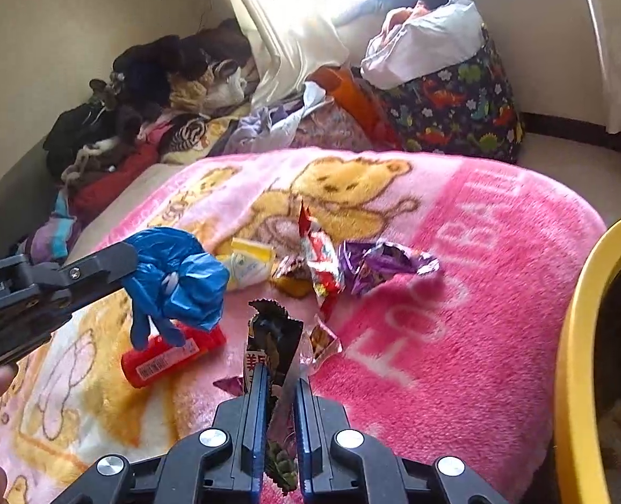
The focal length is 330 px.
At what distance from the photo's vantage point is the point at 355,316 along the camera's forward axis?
230mm

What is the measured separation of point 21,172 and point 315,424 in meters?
2.435

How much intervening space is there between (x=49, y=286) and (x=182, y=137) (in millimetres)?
1650

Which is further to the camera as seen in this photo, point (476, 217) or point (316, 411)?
point (476, 217)

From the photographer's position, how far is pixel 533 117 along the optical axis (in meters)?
1.082

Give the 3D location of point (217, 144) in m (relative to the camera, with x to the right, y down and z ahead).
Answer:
(-0.462, -0.563, 1.581)

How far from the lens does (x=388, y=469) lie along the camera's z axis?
0.062m

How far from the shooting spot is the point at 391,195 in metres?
0.313

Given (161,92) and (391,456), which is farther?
(161,92)

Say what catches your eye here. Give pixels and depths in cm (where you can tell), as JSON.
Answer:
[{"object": "purple foil wrapper", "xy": [384, 263], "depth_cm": 22.4}, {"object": "blanket", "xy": [443, 370], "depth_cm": 17.5}, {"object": "red tube", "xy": [170, 357], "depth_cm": 23.8}, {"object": "bin", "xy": [578, 370]}, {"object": "dark wrapper", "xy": [274, 343], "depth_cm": 11.0}, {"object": "crumpled blue glove", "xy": [180, 279], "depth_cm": 16.3}]

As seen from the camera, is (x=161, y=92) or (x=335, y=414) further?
(x=161, y=92)

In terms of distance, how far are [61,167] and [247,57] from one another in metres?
1.180

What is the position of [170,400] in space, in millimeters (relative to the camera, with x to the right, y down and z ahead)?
(-113, 118, 230)

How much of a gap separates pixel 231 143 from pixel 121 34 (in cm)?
155.2

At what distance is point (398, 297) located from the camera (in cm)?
23.0

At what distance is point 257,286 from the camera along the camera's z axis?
0.304 m

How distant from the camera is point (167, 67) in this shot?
141.3 centimetres

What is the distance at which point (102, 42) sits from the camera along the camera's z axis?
1.710 metres
